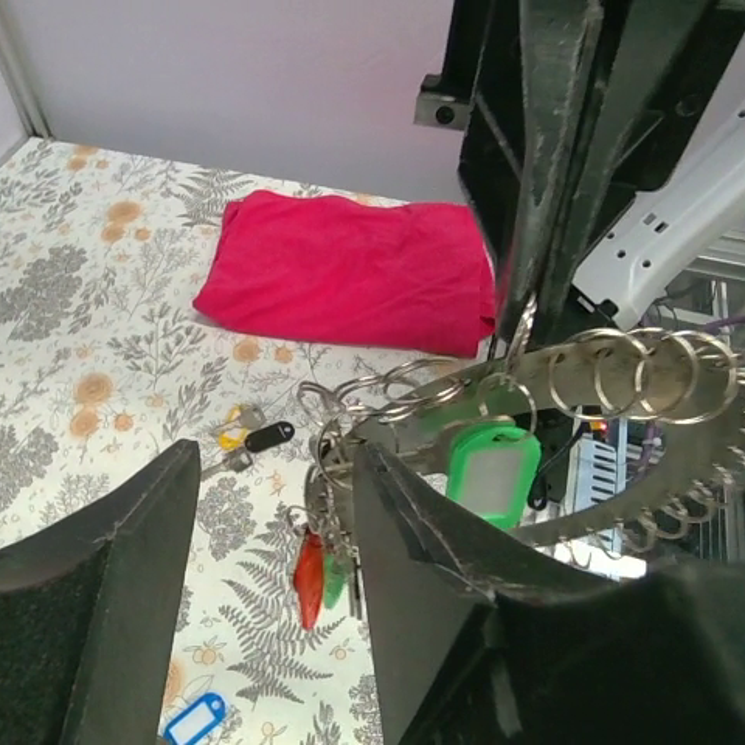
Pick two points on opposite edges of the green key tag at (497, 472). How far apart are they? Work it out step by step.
Physical size ≈ 2.1 cm
Endpoints: (447, 456), (531, 483)
Size in the image = √((531 − 447)² + (483 − 456)²) = 88 px
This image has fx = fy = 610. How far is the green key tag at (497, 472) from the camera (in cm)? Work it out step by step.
Distance from the camera = focal length × physical size ÷ size in the image = 610 × 2.1 ÷ 88 = 14.6 cm
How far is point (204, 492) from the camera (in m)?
0.538
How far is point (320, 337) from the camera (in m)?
0.630
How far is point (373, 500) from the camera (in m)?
0.125
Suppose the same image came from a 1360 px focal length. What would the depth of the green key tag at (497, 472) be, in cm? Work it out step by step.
Distance from the camera = focal length × physical size ÷ size in the image = 1360 × 2.1 ÷ 88 = 32.5 cm
